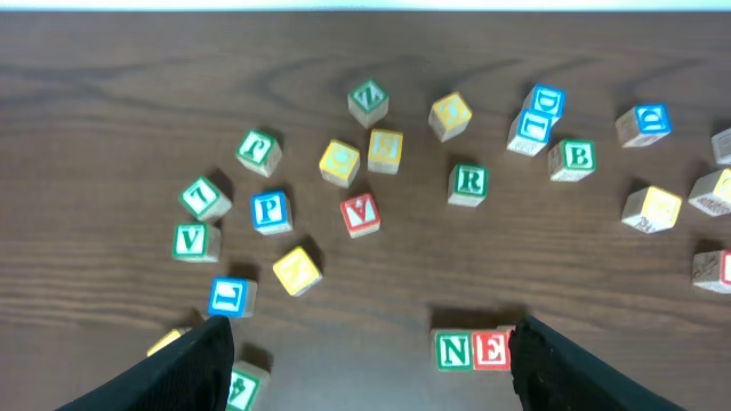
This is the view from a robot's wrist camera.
What's the yellow-topped cube at (295, 270)'s width (centimeters)? 3.1cm
What's the green-topped cube at (367, 97)'s width (centimeters)? 3.7cm
distance the yellow-edged cube at (338, 163) and the yellow-topped cube at (295, 270)
In centimeters, please. 10.4cm
What's the camera's distance to the yellow-topped cube at (295, 270) (centimeters)? 32.0cm
